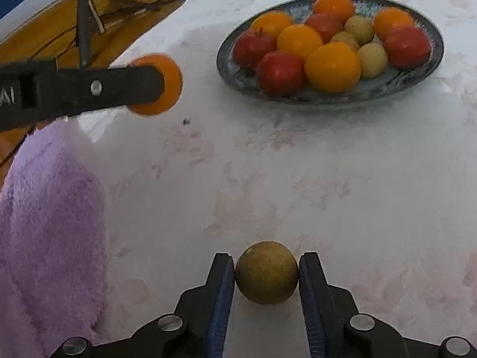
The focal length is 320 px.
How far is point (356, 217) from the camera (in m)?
0.151
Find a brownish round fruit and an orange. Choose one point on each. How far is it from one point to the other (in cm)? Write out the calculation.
Brownish round fruit: at (266, 268), depth ≈ 11.7 cm
Orange: at (332, 67), depth ≈ 18.2 cm
Offset across the image ≈ 10.9 cm
Depth offset = 18.2 - 11.7 = 6.5 cm
Straight-line distance = √(offset across the image² + depth offset²) = √(10.9² + 6.5²) = 12.7 cm
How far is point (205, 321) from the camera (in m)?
0.080
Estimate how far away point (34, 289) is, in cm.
14.3
